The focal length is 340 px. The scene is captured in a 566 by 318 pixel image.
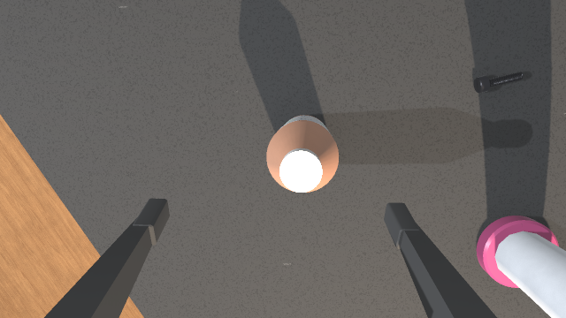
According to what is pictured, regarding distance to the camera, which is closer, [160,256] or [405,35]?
[405,35]

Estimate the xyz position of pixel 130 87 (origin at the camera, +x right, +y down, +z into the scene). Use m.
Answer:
(-0.198, -0.092, 0.437)

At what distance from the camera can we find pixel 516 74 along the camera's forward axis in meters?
0.388

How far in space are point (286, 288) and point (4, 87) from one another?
467 mm

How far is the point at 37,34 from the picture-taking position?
435 mm

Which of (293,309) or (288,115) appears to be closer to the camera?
(288,115)

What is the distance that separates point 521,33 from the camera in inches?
15.43

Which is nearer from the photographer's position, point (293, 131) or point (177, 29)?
point (293, 131)

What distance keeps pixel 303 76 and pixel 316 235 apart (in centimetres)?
20.9

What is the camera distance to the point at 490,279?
17.50 inches

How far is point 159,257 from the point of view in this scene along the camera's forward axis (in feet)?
1.559

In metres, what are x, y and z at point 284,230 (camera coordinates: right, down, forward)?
(0.002, 0.096, 0.454)

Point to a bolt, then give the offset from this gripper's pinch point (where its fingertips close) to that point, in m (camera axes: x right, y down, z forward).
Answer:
(485, 82), offset (0.235, -0.110, 0.235)

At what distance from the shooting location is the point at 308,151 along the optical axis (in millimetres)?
236

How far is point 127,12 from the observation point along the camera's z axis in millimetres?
422

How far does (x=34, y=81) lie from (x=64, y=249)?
1262mm

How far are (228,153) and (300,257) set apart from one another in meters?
0.171

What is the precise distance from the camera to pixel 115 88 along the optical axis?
43.9cm

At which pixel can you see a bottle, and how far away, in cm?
(302, 161), 23.5 cm
